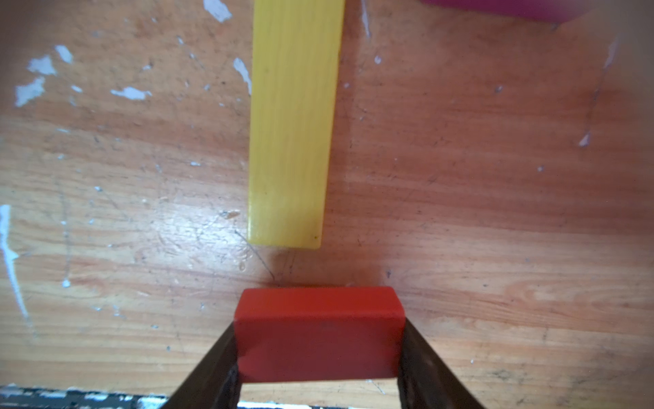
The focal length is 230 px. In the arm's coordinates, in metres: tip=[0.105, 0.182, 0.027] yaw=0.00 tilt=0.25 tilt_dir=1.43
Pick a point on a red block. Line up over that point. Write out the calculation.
Red block: at (318, 315)
Where the gripper would land: (322, 330)
Error right in the picture ≈ -0.002 m
Error up in the picture ≈ 0.017 m
Picture right, in the arm's axes = (cos(yaw), sin(yaw)) = (cos(0.00), sin(0.00)) = (1.000, 0.000)
Picture up, in the arm's axes = (-sin(yaw), cos(yaw)) = (0.000, 1.000)
Move = error right * picture right + error up * picture up = -0.002 * (1.000, 0.000) + 0.017 * (0.000, 1.000) = (-0.002, 0.017) m
Goal = tip + move = (0.105, 0.182) + (-0.002, 0.017) = (0.103, 0.199) m
Distance to move = sqrt((-0.002)^2 + 0.017^2) = 0.017 m
Lined up already (within 0.02 m)? 0.017 < 0.02, so yes
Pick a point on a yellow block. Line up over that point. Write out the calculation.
Yellow block: at (293, 124)
Where the gripper would land: (322, 330)
Error right in the picture ≈ -0.010 m
Error up in the picture ≈ 0.076 m
Picture right, in the arm's axes = (cos(yaw), sin(yaw)) = (cos(0.00), sin(0.00)) = (1.000, 0.000)
Picture up, in the arm's axes = (-sin(yaw), cos(yaw)) = (0.000, 1.000)
Move = error right * picture right + error up * picture up = -0.010 * (1.000, 0.000) + 0.076 * (0.000, 1.000) = (-0.010, 0.076) m
Goal = tip + move = (0.105, 0.182) + (-0.010, 0.076) = (0.095, 0.258) m
Distance to move = sqrt((-0.010)^2 + 0.076^2) = 0.077 m
Lined up already (within 0.02 m)? 0.077 >= 0.02, so no
